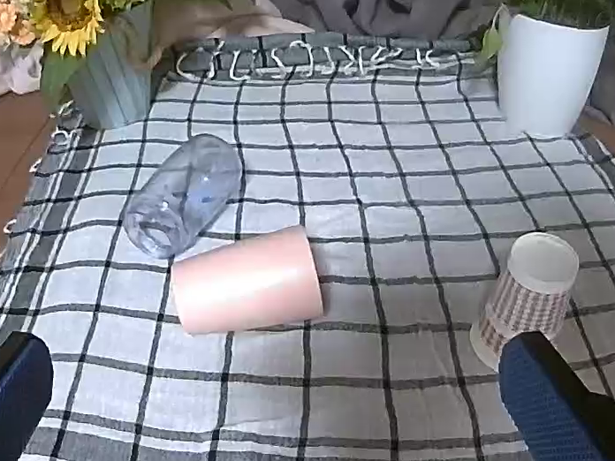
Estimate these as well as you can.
1. In which direction, right or left, would the white plant pot at (549,63) travel across the frame if it were brought toward the middle?
Left
2. Suppose a robot drags the white plant pot at (549,63) a little to the left. Relative to the image, is that away from the centre or toward the centre?
Toward the centre
